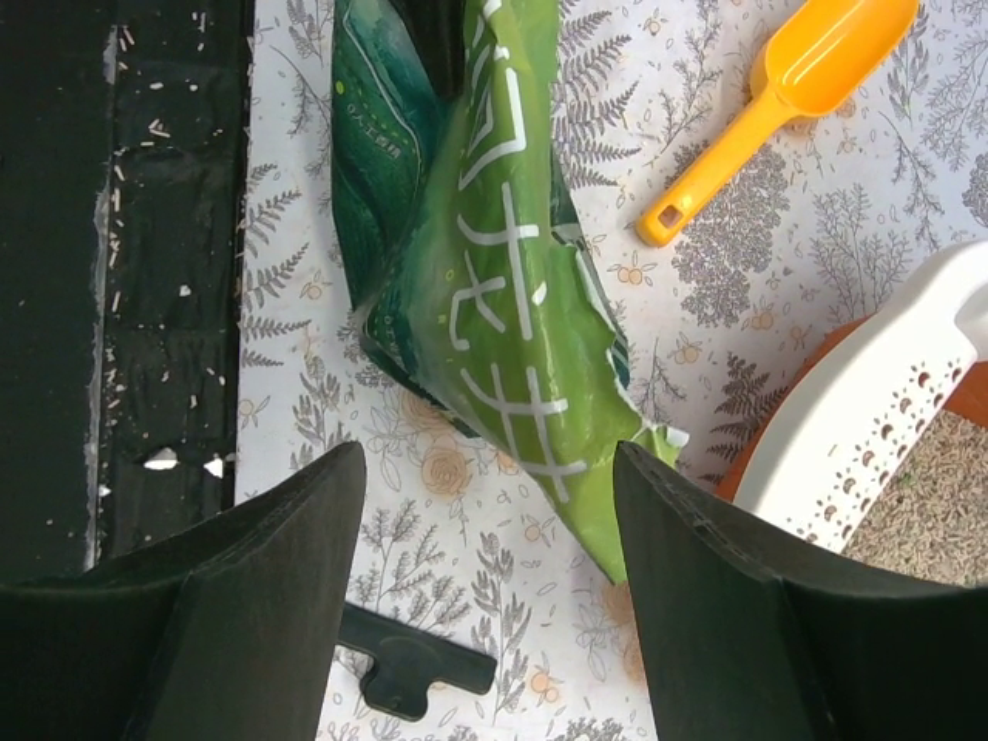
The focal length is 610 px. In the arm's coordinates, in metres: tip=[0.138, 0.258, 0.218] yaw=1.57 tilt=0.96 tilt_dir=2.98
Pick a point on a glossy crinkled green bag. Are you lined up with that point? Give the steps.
Glossy crinkled green bag: pixel (482, 309)
Going straight down, the gripper lands at: (414, 433)
Gap right in the image: about 0.004 m
Gap up in the image: about 0.041 m
Image right, in the arm's axes = (cos(yaw), sin(yaw)) = (cos(1.57), sin(1.57)) = (0.001, 1.000)
Image up, in the arm's axes = (-sin(yaw), cos(yaw)) = (-1.000, 0.001)
Move = gap right * image right + gap up * image up = 0.004 * (0.001, 1.000) + 0.041 * (-1.000, 0.001) = (-0.041, 0.004) m
Target = tip + move = (0.138, 0.258) + (-0.041, 0.004) = (0.097, 0.262) m
Distance to move = sqrt((-0.041)^2 + 0.004^2) = 0.041 m
Lined up (within 0.02 m)? 0.041 >= 0.02, so no
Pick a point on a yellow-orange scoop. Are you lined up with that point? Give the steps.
Yellow-orange scoop: pixel (831, 45)
Going straight down, the gripper lands at: (414, 433)
Gap right in the image: about 0.242 m
Gap up in the image: about 0.233 m
Image right, in the arm's axes = (cos(yaw), sin(yaw)) = (cos(1.57), sin(1.57)) = (0.001, 1.000)
Image up, in the arm's axes = (-sin(yaw), cos(yaw)) = (-1.000, 0.001)
Move = gap right * image right + gap up * image up = 0.242 * (0.001, 1.000) + 0.233 * (-1.000, 0.001) = (-0.233, 0.242) m
Target = tip + move = (0.138, 0.258) + (-0.233, 0.242) = (-0.095, 0.500) m
Distance to move = sqrt((-0.233)^2 + 0.242^2) = 0.336 m
Lined up (within 0.02 m)? 0.336 >= 0.02, so no
